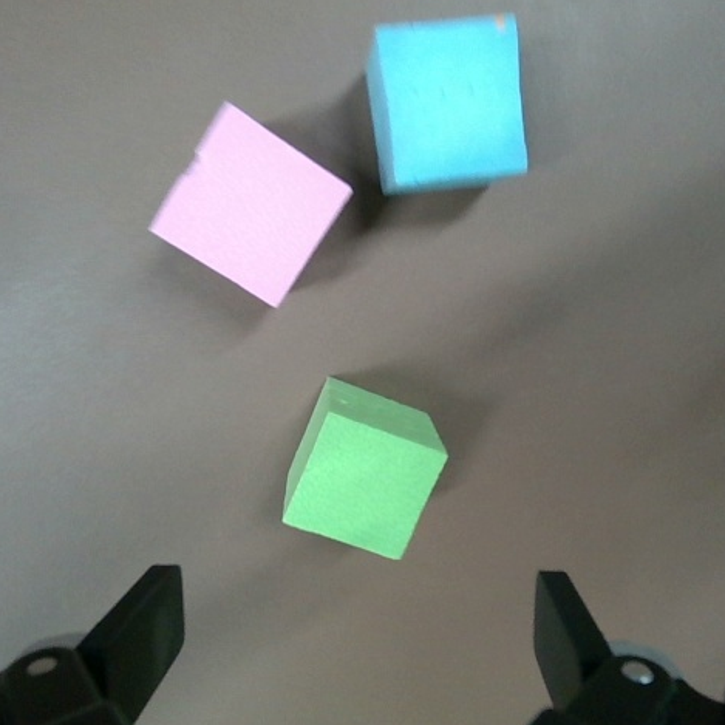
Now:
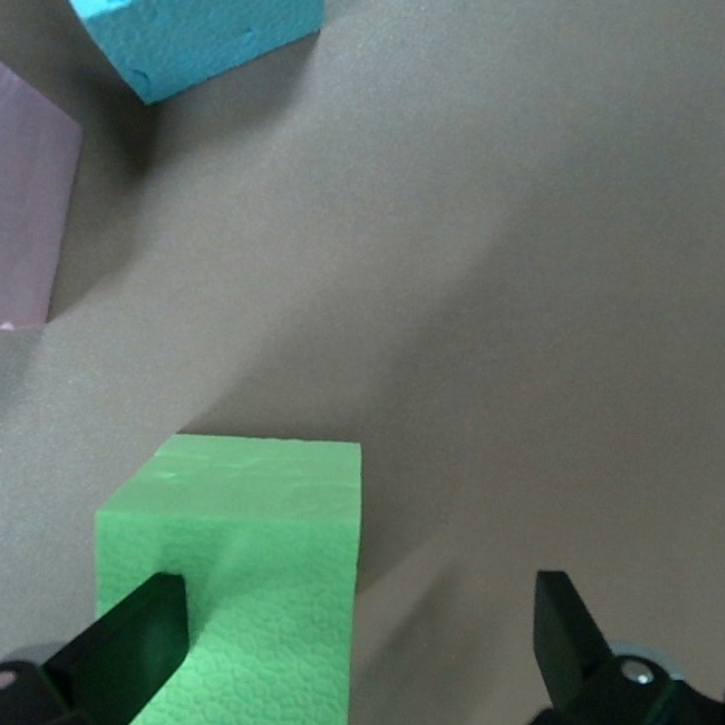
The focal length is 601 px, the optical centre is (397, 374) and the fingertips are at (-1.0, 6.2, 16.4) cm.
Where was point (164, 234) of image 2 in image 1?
[364, 266]
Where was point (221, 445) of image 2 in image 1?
[360, 392]
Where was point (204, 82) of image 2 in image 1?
[419, 194]
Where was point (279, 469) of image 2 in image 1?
[396, 415]
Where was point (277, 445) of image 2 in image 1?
[388, 402]
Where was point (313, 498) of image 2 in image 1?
[422, 437]
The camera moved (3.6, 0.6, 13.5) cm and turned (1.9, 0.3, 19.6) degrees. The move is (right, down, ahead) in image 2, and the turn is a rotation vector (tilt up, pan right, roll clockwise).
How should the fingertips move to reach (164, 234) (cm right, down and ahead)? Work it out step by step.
Match in image 1: (364, 266)
Lens distortion: small
Without the rotation = (364, 266) rotated by (-1.9, -0.3, -19.6) degrees = (330, 304)
Disparity in x = 330 - 164 = 166 px
Pixels from centre = 330 - 397 = -67 px
Depth = (focal length * move right - pixels from centre * move ahead) / disparity = (601 * 3.6 - (-67) * 13.5) / 166 = (2163.6 - (-904.5)) / 166 = 3068.1 / 166 = 18.5 cm
Right of the camera = (x - centre x) * depth / focal length = (164 - 397) * 18.5 / 601 = -7.2 cm
Down from the camera = (y - centre y) * depth / focal length = (234 - 374) * 18.5 / 601 = -4.3 cm
From the fingertips = (right, down, depth) - fingertips = (-7.2, -4.3, 18.5) - (-1.0, 6.2, 16.4) = (-6.2, -10.5, 2.1) cm
Between the fingers? no
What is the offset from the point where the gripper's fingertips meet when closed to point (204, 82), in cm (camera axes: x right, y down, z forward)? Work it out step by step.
Match in image 1: (419, 194)
Lens distortion: small
Without the rotation = (419, 194) rotated by (-1.9, -0.3, -19.6) degrees = (358, 219)
Disparity in x = 358 - 204 = 154 px
Pixels from centre = 358 - 397 = -39 px
Depth = (focal length * move right - pixels from centre * move ahead) / disparity = (601 * 3.6 - (-39) * 13.5) / 154 = (2163.6 - (-526.5)) / 154 = 2690.1 / 154 = 17.5 cm
Right of the camera = (x - centre x) * depth / focal length = (204 - 397) * 17.5 / 601 = -5.6 cm
Down from the camera = (y - centre y) * depth / focal length = (82 - 374) * 17.5 / 601 = -8.5 cm
From the fingertips = (right, down, depth) - fingertips = (-5.6, -8.5, 17.5) - (-1.0, 6.2, 16.4) = (-4.6, -14.7, 1.1) cm
Between the fingers? no
